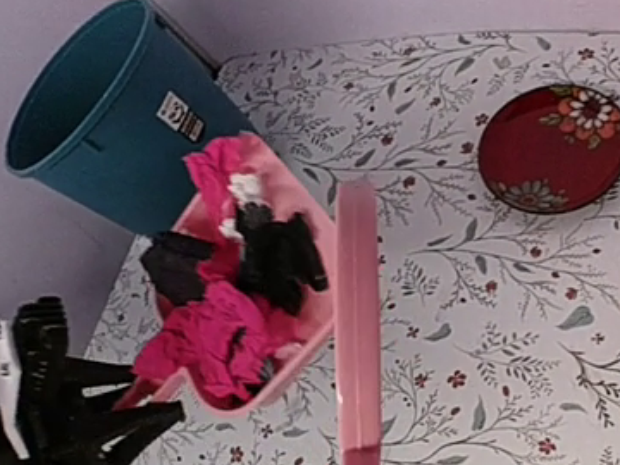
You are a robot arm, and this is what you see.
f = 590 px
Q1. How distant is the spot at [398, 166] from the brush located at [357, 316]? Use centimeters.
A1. About 55.0 centimeters, straight-line.

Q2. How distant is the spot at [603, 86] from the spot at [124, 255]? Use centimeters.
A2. About 75.2 centimeters, straight-line.

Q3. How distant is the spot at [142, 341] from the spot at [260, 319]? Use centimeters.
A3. About 51.5 centimeters, straight-line.

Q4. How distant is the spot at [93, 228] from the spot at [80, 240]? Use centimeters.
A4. About 3.1 centimeters, straight-line.

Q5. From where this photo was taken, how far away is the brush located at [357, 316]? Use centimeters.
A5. It's about 12.8 centimeters away.

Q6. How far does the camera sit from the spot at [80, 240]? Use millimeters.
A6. The camera is 880 millimeters from the spot at [80, 240].

